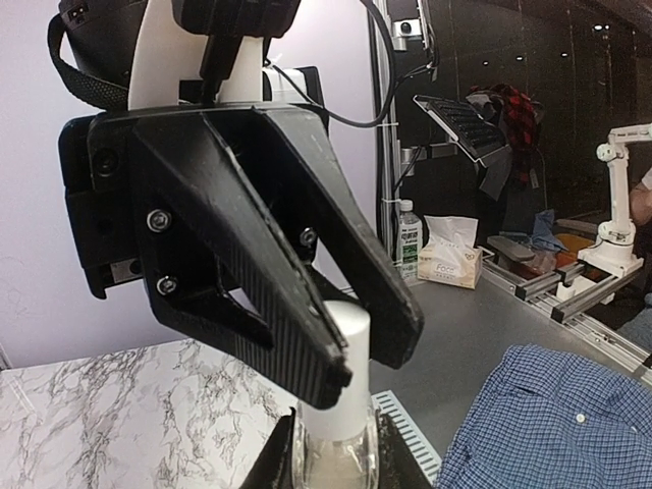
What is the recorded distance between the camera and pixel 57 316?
1.935 ft

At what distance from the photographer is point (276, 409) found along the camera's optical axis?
46.2cm

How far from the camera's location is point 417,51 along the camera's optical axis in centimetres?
60.5

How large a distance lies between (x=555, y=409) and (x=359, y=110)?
2.099 ft

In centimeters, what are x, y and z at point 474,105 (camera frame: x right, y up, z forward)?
(58.1, 59.6, 124.4)

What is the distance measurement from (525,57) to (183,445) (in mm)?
3323

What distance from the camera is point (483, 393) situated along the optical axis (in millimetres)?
439

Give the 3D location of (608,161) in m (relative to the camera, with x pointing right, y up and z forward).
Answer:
(0.661, 0.214, 0.621)

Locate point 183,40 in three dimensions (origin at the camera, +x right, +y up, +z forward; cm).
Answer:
(-5.0, 7.1, 9.3)

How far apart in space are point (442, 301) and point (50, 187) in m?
0.849

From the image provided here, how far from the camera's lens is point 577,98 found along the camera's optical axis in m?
2.588

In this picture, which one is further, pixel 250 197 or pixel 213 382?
pixel 213 382

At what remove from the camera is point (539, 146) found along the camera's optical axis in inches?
50.82

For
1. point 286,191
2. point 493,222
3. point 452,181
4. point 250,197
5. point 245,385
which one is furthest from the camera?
point 493,222

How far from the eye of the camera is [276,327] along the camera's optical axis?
62 millimetres

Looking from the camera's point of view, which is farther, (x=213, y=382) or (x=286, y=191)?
(x=213, y=382)

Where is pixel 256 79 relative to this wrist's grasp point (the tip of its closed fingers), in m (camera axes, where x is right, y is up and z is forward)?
(-0.030, 0.118, 0.025)

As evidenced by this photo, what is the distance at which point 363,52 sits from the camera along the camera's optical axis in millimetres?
628

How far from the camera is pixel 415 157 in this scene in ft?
2.383

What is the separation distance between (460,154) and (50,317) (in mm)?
1055

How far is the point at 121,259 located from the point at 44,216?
67.2cm

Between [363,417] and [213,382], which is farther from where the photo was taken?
[213,382]

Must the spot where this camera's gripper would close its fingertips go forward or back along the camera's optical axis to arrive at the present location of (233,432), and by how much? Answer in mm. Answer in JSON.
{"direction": "forward", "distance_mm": 328}

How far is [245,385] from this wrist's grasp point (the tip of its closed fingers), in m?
0.472

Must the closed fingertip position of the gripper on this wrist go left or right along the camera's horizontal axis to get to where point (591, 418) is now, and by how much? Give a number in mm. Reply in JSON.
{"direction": "right", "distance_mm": 356}

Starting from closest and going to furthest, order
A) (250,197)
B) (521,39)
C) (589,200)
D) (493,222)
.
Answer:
1. (250,197)
2. (493,222)
3. (589,200)
4. (521,39)

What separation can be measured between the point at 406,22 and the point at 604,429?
2.552ft
